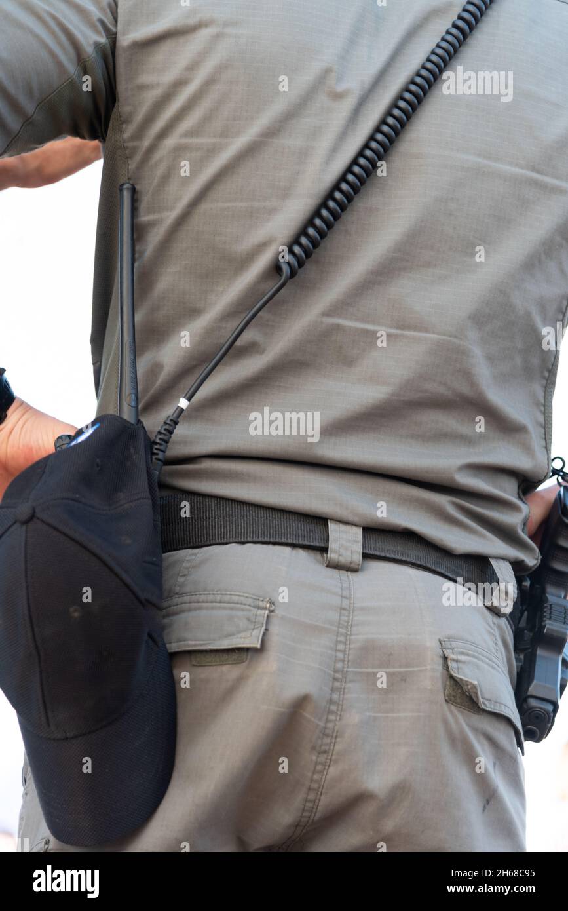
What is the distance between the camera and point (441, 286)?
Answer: 115 cm
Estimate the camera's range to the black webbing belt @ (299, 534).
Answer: 110 cm
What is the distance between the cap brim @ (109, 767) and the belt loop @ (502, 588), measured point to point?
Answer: 36 cm
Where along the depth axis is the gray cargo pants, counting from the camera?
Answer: 105 cm
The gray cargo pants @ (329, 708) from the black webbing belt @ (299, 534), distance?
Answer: 14 cm
